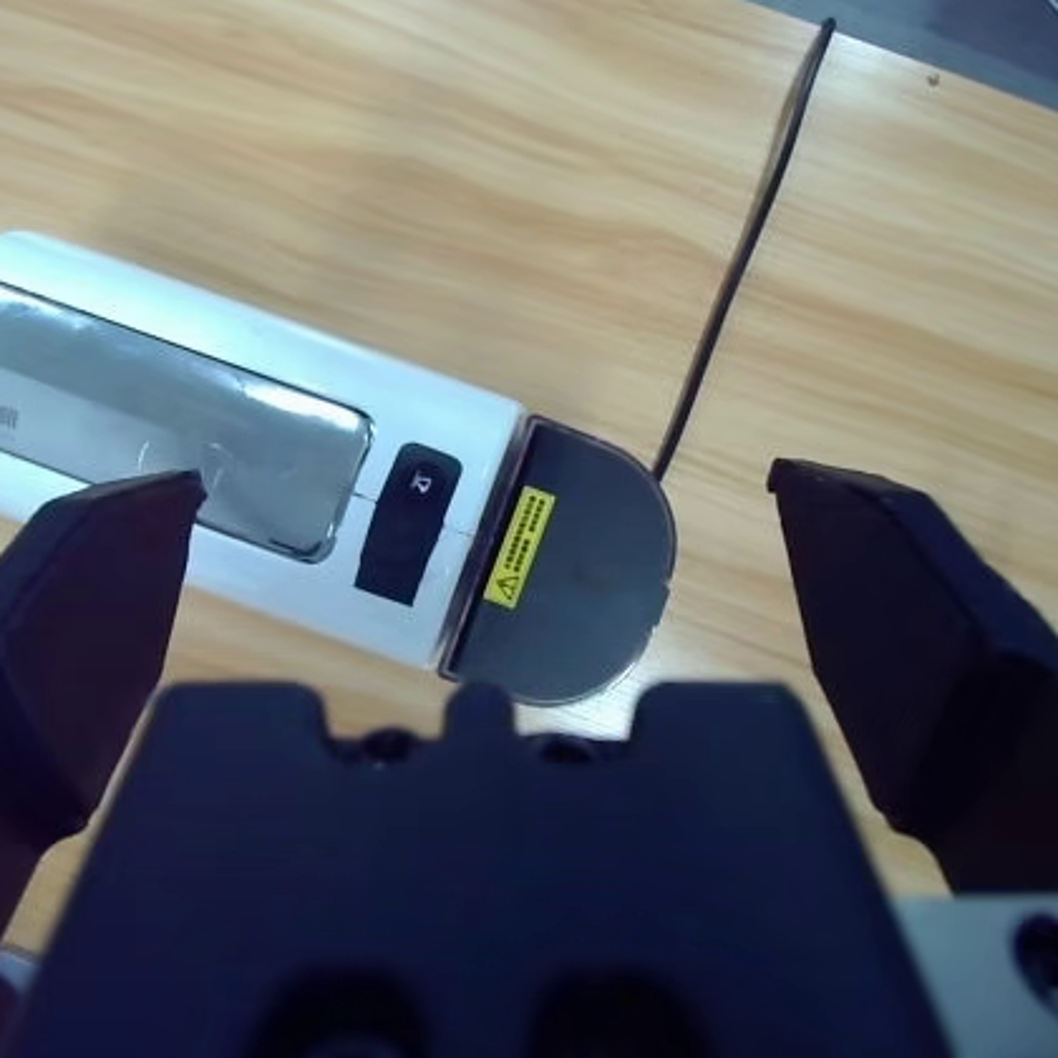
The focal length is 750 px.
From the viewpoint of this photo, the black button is 8.9 in away.
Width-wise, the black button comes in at 0.7 in.
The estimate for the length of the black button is 1.9 in.
